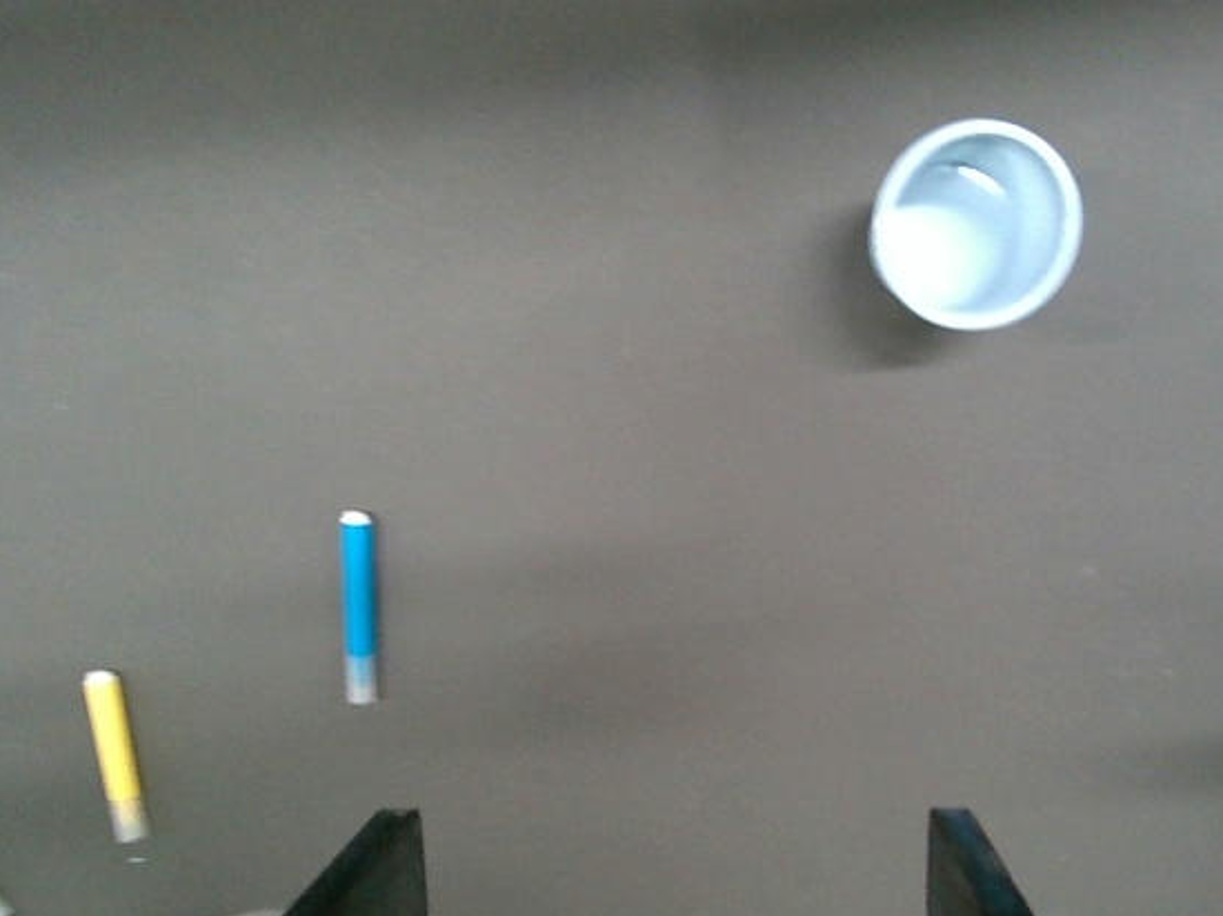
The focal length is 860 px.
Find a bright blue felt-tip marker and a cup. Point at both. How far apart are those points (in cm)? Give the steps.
Bright blue felt-tip marker: pixel (356, 523), depth: about 55.0 cm
Cup: pixel (979, 212), depth: about 47.3 cm
Gap in the image plane: about 41.3 cm
Depth gap = 55.0 - 47.3 = 7.7 cm
Total distance = sqrt(gap in the image plane^2 + depth gap^2) = sqrt(41.3^2 + 7.7^2) = 42.0 cm
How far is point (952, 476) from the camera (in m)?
0.52
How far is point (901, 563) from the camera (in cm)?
53.4
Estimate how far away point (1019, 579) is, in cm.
53.1
